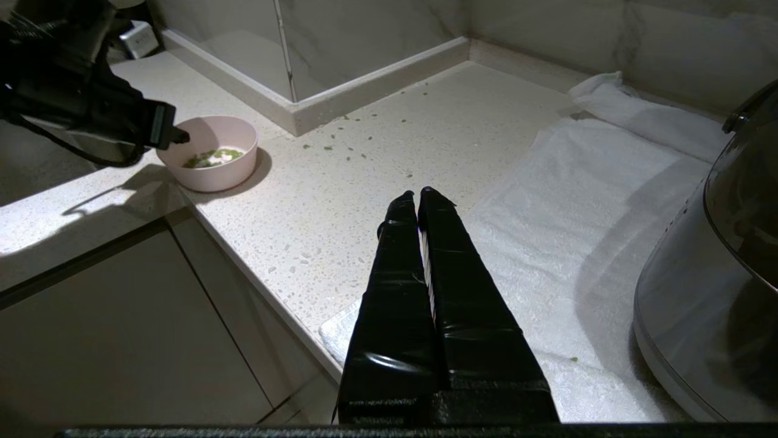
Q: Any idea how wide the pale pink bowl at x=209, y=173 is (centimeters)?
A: 11.8 cm
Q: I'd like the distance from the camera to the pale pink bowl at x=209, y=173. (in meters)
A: 0.461 m
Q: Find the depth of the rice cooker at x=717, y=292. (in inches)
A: 9.0 in
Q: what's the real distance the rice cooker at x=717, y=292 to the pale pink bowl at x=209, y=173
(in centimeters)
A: 47.3 cm
